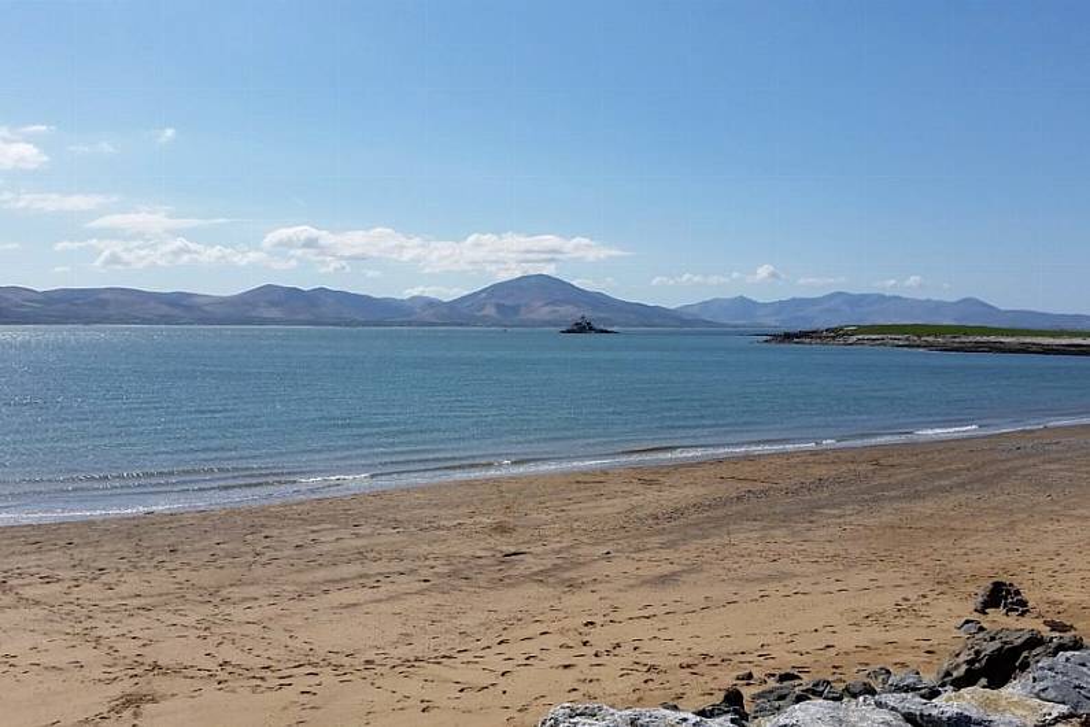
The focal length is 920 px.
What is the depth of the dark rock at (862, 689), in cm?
799.6
